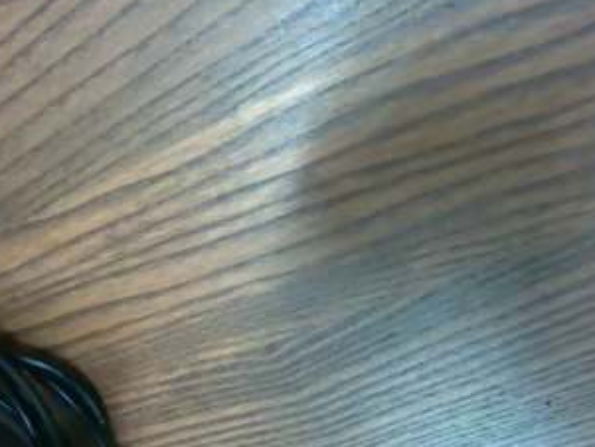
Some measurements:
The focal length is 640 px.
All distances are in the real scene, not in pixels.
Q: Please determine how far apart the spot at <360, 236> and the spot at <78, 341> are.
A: I get 11.1 cm.
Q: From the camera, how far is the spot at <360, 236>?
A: Close to 19.8 cm.
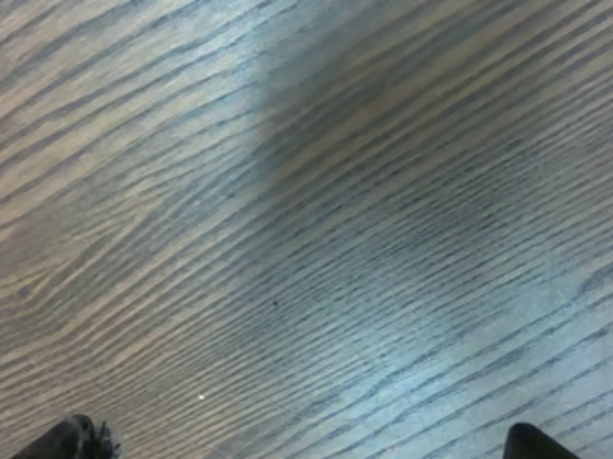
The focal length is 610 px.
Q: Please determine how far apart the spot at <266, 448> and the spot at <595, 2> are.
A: I get 18.8 cm.
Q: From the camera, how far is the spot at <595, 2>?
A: Close to 16.8 cm.
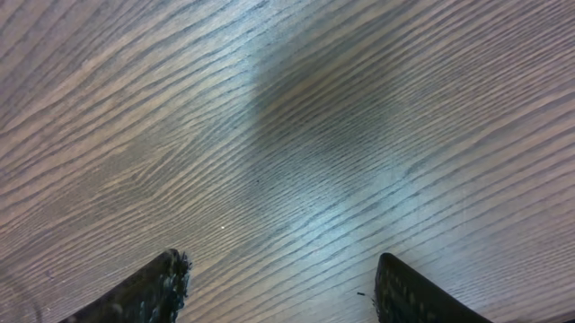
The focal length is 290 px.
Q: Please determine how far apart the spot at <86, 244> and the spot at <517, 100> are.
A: I get 32.7 cm.
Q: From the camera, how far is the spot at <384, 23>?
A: Close to 16.3 cm.
